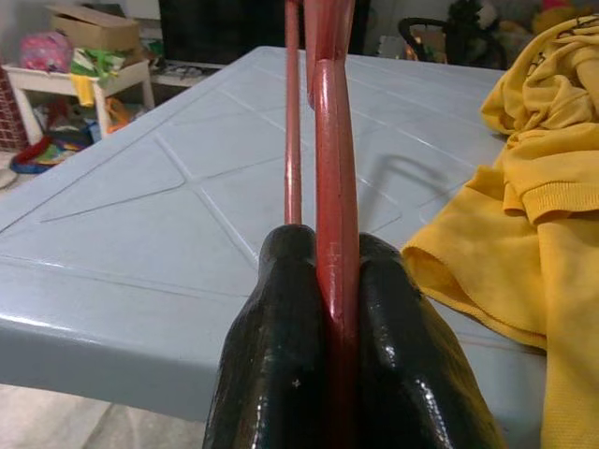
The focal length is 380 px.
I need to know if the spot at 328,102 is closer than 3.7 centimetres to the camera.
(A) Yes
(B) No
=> B
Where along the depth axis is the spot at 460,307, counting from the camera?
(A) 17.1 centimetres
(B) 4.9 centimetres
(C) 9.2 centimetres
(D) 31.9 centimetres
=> A
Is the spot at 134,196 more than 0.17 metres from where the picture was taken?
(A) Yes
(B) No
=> A
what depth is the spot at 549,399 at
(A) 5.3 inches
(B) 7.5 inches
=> A
